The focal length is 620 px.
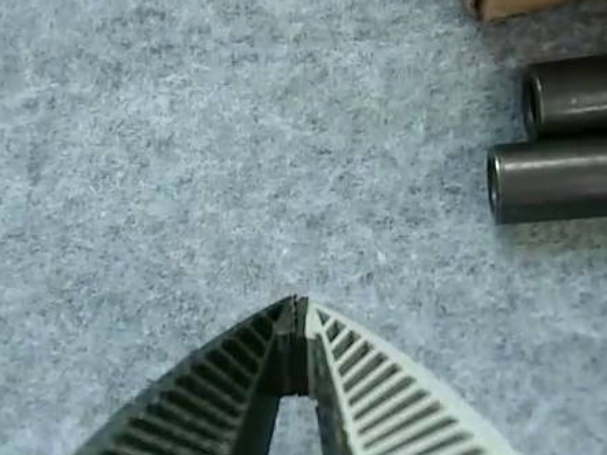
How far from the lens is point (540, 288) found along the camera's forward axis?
13.4 centimetres

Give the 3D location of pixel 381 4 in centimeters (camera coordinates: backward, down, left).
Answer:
(-14.9, -5.4, -1.9)

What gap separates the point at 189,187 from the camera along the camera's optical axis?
0.149 meters

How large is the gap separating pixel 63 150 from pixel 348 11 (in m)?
0.078

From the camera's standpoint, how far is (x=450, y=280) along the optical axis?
0.137m

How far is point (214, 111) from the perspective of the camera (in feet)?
0.497

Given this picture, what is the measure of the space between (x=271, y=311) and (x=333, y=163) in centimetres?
4.1

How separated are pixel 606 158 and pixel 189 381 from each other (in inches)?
3.59

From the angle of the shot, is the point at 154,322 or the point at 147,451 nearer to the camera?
the point at 147,451

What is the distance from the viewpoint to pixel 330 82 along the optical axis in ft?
0.486

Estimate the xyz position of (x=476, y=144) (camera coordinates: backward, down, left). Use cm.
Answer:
(-14.1, -1.9, -4.0)

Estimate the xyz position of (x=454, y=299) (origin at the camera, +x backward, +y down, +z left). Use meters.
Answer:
(-0.136, 0.016, -0.033)

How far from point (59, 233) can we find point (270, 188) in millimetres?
53

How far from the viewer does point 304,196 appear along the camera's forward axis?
145 mm

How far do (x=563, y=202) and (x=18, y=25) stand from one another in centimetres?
14.0

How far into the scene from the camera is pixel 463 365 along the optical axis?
13.4 cm

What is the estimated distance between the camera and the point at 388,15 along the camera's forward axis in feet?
0.488

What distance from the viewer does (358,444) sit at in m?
0.090

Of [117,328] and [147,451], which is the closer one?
[147,451]

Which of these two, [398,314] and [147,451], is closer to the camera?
[147,451]

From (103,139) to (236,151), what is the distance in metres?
0.034
